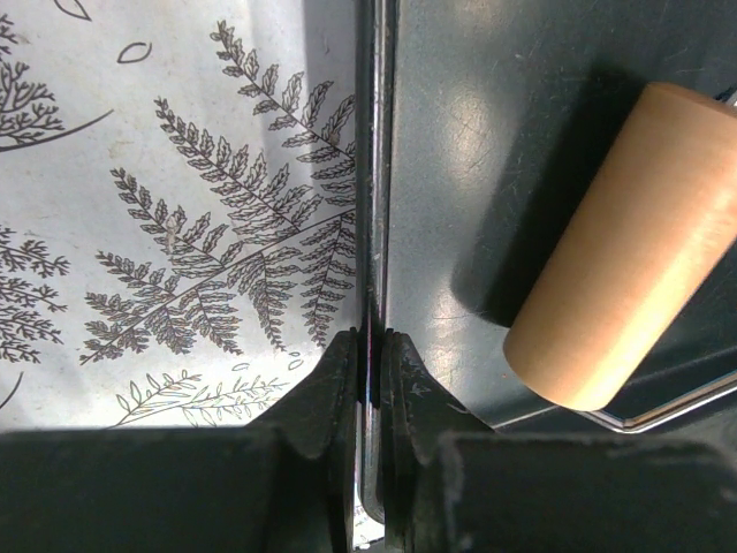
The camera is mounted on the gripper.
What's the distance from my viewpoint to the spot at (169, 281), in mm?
Somewhere near 127 mm.
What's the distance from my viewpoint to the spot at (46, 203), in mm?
Somewhere near 107 mm.
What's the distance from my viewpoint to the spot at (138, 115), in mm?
Somewhere near 104 mm.
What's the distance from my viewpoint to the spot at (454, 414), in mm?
Somewhere near 84 mm.
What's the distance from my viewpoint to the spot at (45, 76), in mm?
Somewhere near 95 mm.
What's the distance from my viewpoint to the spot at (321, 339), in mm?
Somewhere near 155 mm.
